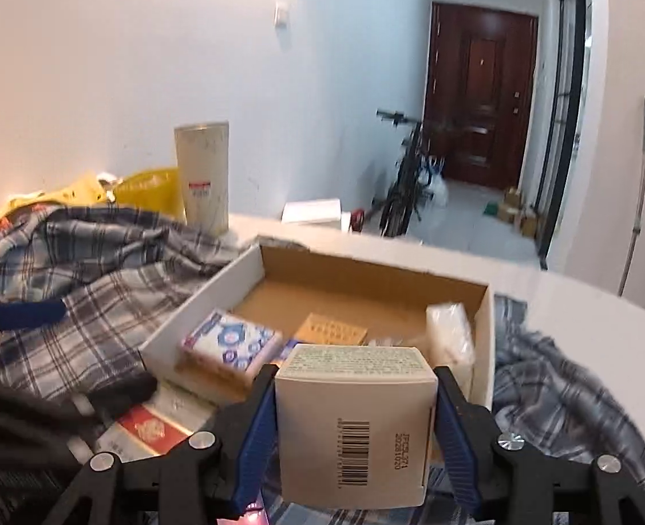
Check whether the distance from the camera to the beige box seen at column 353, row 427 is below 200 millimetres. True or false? True
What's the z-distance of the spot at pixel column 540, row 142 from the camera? Maybe 2634 millimetres.
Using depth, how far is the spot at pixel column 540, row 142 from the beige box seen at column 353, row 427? Straight line: 3408 millimetres.
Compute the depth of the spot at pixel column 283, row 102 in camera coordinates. Its depth is about 1353 millimetres.
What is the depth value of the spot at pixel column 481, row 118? 3393 millimetres, roughly.
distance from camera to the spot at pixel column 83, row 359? Close to 264 millimetres.
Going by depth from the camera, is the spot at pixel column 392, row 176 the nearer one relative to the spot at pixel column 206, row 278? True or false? False
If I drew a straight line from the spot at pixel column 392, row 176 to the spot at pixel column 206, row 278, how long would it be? Somewhere around 2917 millimetres.
